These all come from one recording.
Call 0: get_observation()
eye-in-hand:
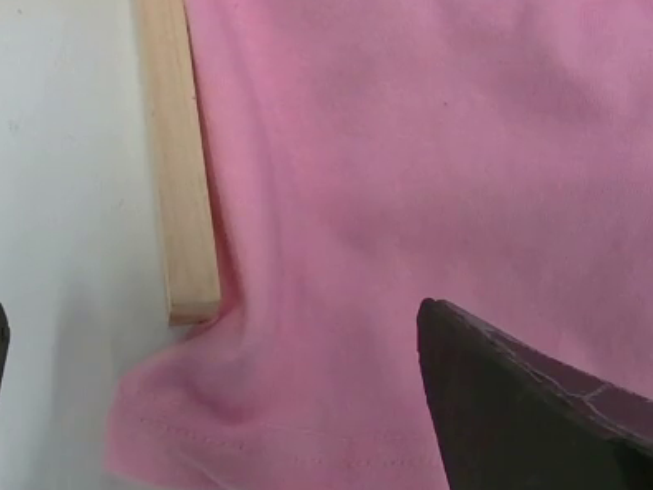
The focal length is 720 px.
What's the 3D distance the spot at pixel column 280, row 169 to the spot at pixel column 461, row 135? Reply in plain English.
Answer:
As the crow flies, the spot at pixel column 280, row 169 to the spot at pixel column 461, row 135 is 4.6 cm.
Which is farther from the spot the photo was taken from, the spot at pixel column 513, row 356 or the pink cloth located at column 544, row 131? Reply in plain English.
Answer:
From the camera's viewpoint, the farther of the spot at pixel column 513, row 356 and the pink cloth located at column 544, row 131 is the pink cloth located at column 544, row 131.
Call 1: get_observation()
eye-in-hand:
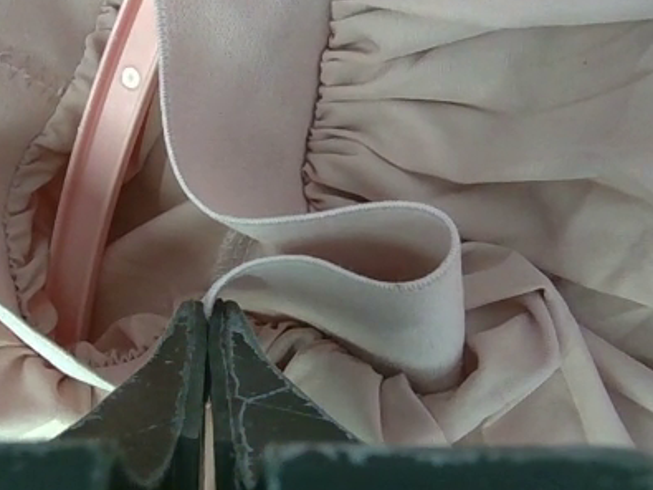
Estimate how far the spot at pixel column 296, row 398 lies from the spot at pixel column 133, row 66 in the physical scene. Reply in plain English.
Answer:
A straight line from the spot at pixel column 133, row 66 to the spot at pixel column 296, row 398 would be 12.0 cm long.
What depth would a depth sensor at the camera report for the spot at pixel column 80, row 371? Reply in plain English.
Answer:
Measured from the camera, the spot at pixel column 80, row 371 is 17.8 cm away.
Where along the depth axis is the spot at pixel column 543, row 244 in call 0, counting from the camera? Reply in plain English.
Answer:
The distance between the lens and the spot at pixel column 543, row 244 in call 0 is 18.2 cm.
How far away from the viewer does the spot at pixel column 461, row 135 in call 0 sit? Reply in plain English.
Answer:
The z-distance from the camera to the spot at pixel column 461, row 135 in call 0 is 18.2 cm.
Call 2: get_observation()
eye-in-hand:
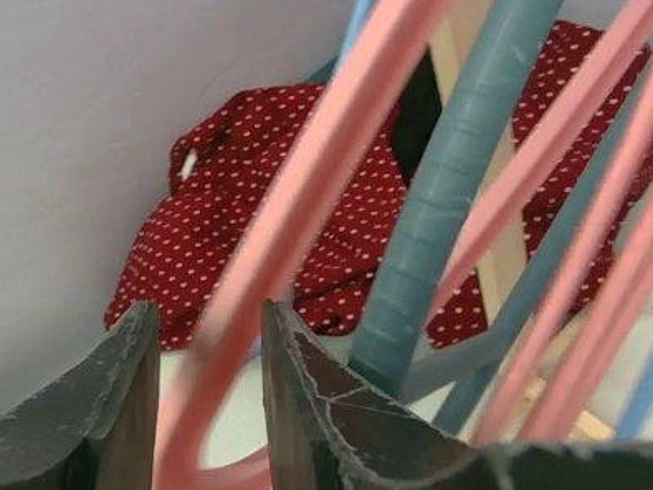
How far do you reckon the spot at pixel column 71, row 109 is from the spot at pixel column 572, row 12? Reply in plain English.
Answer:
distance from the spot at pixel column 71, row 109 to the spot at pixel column 572, row 12 is roughly 46.0 cm
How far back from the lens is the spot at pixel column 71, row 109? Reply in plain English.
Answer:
Seen from the camera, the spot at pixel column 71, row 109 lies at a depth of 54.6 cm.
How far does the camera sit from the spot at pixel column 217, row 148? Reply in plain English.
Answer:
The z-distance from the camera to the spot at pixel column 217, row 148 is 63.0 cm.
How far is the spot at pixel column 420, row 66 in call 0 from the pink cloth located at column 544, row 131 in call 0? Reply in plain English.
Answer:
In the real scene, the spot at pixel column 420, row 66 in call 0 and the pink cloth located at column 544, row 131 in call 0 are separated by 3.3 cm, point to point.
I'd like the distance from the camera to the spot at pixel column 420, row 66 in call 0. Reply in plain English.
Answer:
The spot at pixel column 420, row 66 in call 0 lies at roughly 18.1 cm from the camera.
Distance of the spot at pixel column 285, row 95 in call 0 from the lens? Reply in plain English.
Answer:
Judging by eye, the spot at pixel column 285, row 95 in call 0 is 18.9 cm from the camera.
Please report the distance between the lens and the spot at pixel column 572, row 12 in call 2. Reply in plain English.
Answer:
Judging by eye, the spot at pixel column 572, row 12 in call 2 is 69.0 cm from the camera.
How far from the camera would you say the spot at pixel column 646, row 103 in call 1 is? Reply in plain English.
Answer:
The depth of the spot at pixel column 646, row 103 in call 1 is 16.6 cm.
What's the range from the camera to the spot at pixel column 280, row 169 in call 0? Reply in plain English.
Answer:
From where the picture was taken, the spot at pixel column 280, row 169 in call 0 is about 18.8 cm away.
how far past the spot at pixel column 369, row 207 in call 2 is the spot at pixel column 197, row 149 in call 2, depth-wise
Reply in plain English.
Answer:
The depth of the spot at pixel column 197, row 149 in call 2 minus the depth of the spot at pixel column 369, row 207 in call 2 comes out to 8.5 cm.
